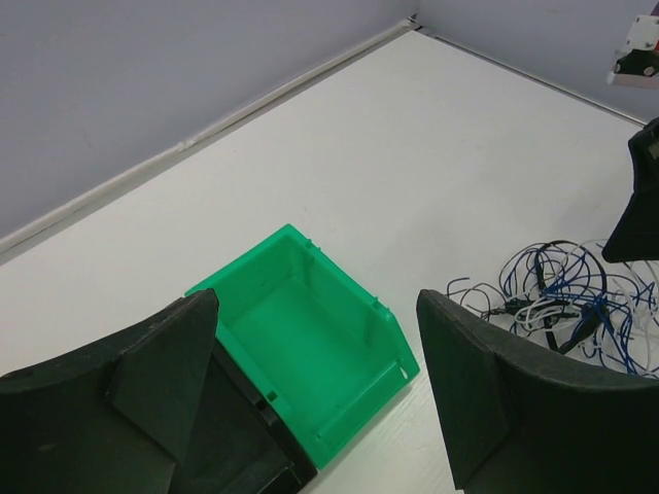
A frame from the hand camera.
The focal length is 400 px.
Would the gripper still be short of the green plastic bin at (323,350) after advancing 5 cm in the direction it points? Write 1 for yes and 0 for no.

1

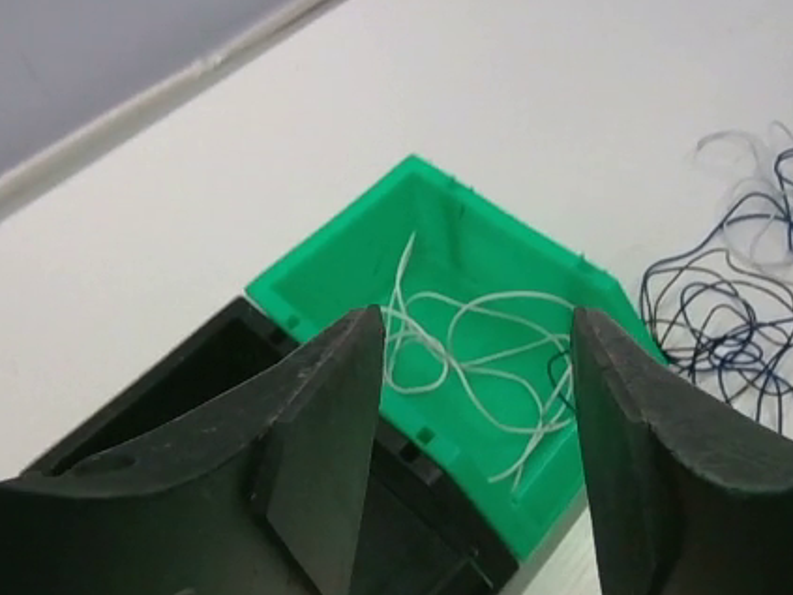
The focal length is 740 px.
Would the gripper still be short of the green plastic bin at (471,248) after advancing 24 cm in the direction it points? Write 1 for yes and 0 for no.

0

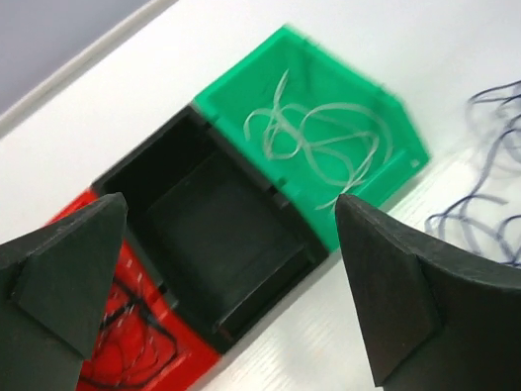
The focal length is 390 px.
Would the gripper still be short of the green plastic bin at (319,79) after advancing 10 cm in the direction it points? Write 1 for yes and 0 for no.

1

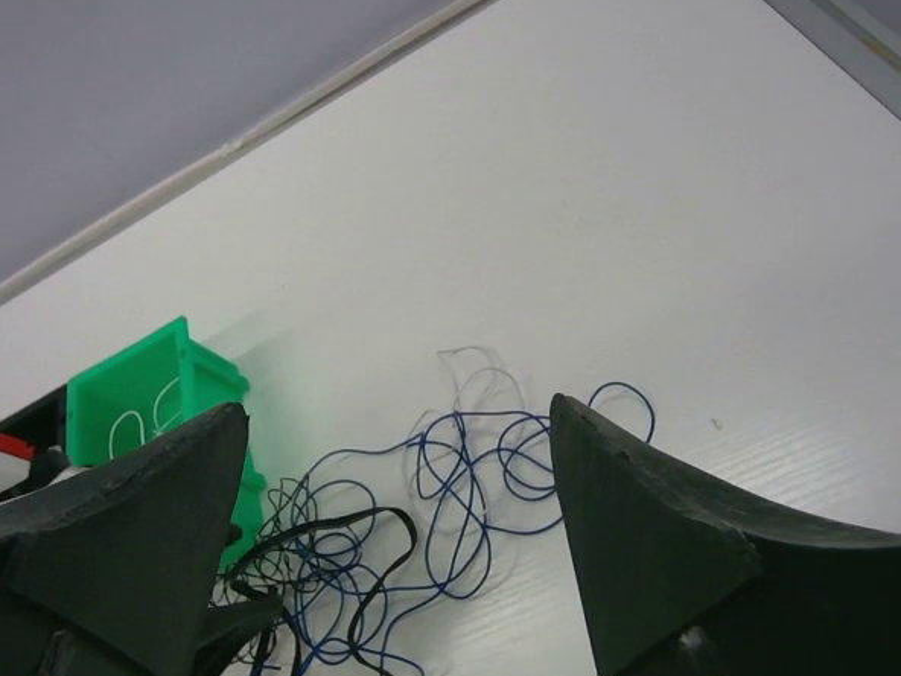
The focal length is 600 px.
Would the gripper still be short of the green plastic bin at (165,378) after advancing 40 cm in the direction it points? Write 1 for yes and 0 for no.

0

